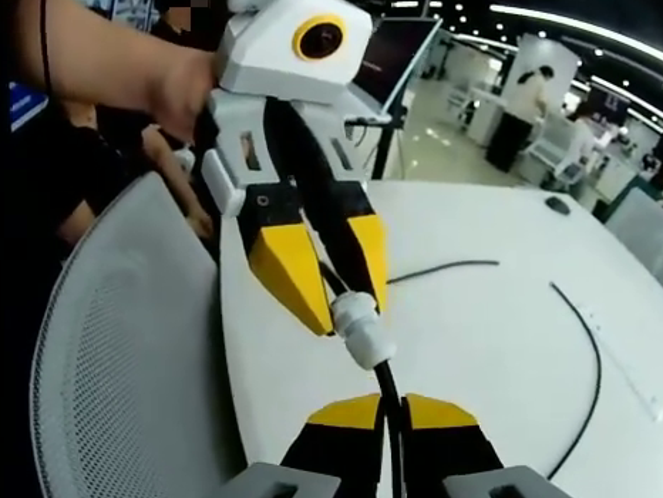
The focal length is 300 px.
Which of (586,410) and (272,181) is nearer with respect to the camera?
(272,181)

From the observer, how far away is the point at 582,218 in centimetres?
77.0

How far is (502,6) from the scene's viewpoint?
3.36m

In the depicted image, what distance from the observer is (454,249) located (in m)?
0.51

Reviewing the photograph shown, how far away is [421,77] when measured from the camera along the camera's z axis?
16.157 ft

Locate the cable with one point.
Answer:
(394, 428)

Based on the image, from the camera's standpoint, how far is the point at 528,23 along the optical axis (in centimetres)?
371.0

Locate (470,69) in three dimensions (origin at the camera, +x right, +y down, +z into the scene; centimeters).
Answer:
(251.9, -351.9, 459.4)

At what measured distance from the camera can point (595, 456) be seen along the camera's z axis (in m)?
0.20

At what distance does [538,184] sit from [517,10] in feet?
11.74

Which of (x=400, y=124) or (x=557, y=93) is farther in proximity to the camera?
(x=557, y=93)

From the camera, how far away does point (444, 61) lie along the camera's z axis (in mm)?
4819

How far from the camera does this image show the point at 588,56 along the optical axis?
320.7 centimetres

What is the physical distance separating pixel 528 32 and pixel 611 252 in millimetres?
6114

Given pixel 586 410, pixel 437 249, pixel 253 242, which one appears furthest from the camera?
pixel 437 249

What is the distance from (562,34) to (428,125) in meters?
3.67

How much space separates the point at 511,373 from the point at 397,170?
2560 millimetres

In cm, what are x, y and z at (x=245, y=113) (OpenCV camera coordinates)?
(-4.8, -7.2, 14.6)
